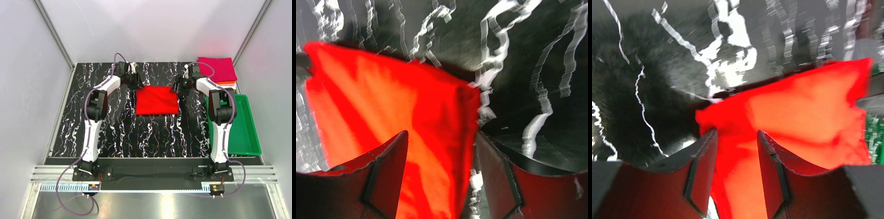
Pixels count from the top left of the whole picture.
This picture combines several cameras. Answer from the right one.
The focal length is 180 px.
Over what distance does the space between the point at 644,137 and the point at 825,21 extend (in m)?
0.238

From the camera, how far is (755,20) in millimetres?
162

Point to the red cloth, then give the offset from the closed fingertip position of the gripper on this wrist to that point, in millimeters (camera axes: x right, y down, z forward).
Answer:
(806, 114), offset (78, -16, 51)

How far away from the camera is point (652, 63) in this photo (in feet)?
0.405

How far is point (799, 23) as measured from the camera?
0.194 metres

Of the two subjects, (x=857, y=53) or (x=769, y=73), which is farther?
(x=857, y=53)

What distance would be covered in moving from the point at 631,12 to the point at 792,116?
0.162m

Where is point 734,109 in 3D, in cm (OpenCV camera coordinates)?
(-0.3, -0.1, 15.5)

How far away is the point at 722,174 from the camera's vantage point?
15.8cm

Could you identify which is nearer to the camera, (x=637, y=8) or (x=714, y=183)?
(x=637, y=8)

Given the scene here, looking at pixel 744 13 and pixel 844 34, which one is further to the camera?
pixel 844 34

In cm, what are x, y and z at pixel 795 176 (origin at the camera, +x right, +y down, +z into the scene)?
(1.8, 2.1, 5.6)

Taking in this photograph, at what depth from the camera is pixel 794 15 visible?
188mm

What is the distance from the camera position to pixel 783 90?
7.05 inches

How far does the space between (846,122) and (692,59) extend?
0.228 meters

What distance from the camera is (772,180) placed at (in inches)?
3.62

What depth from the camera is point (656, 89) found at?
0.129 meters
